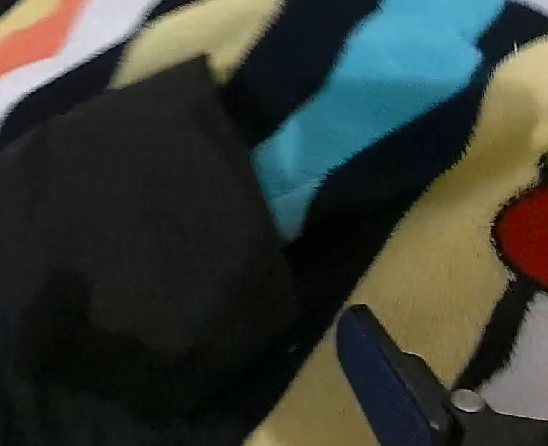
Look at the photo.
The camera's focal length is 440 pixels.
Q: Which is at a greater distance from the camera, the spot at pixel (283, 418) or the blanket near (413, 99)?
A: The blanket near (413, 99)
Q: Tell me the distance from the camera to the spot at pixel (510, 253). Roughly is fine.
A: 115 millimeters
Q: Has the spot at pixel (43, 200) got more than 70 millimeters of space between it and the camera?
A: Yes
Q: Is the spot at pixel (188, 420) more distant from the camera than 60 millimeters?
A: Yes
